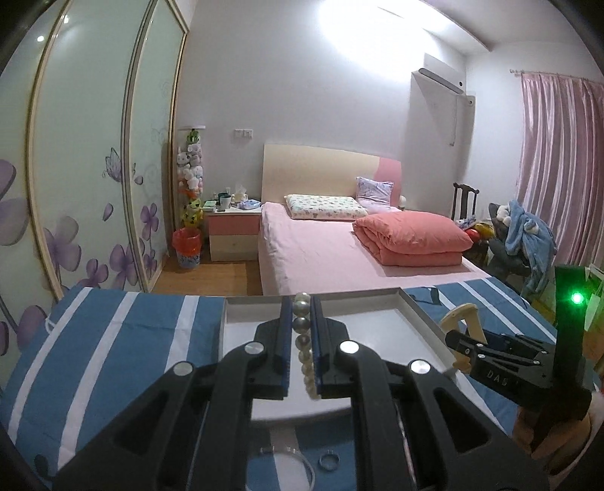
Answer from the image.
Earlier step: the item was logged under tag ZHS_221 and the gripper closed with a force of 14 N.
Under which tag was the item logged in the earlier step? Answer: The item was logged under tag ZHS_221.
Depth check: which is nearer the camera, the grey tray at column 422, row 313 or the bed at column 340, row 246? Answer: the grey tray
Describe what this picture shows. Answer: A black gripper reaches over a shallow white tray on a blue and white striped cloth, in a bedroom with a pink bed, floral sliding doors and a pink curtain.
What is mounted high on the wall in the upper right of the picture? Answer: It is a white air conditioner.
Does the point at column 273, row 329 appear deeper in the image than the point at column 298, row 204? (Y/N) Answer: N
